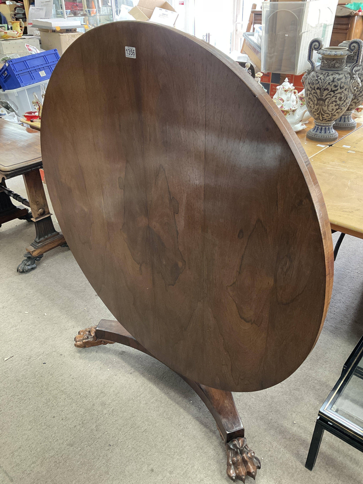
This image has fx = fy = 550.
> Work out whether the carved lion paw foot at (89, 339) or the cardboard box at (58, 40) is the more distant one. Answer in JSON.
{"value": "cardboard box"}
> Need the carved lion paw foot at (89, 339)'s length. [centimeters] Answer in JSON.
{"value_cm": 15.2}
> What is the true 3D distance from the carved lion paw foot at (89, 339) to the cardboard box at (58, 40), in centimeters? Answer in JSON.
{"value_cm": 284.9}
